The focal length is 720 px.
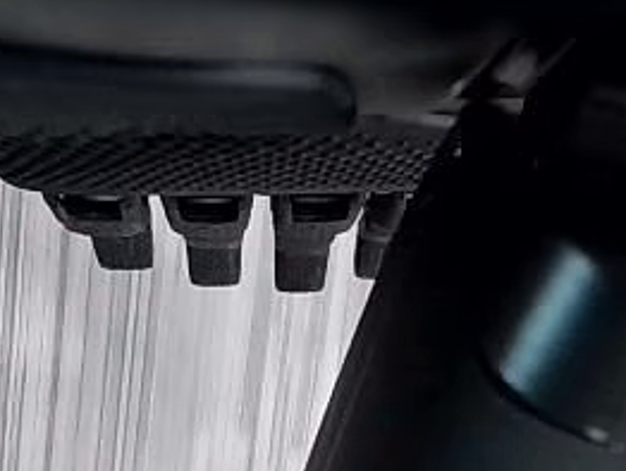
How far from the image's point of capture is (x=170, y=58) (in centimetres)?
5.9

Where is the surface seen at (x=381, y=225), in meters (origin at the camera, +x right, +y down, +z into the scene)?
(0.014, -0.002, 0.158)

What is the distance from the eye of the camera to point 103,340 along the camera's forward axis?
67.4 cm

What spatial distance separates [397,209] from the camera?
14.8 cm

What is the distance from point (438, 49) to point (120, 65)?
1.00 inches

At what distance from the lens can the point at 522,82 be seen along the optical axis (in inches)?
2.45

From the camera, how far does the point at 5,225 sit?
608 millimetres

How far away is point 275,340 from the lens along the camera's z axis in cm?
82.5

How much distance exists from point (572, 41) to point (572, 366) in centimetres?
2.5

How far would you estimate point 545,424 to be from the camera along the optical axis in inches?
2.11

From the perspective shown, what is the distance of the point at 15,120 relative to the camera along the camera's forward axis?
0.218 feet

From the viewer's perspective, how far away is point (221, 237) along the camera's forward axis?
16.0cm

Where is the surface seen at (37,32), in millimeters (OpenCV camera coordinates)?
(-21, -15, 56)

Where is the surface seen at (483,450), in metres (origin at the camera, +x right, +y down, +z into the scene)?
(0.013, 0.017, 0.056)

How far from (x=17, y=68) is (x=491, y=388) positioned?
0.150 feet
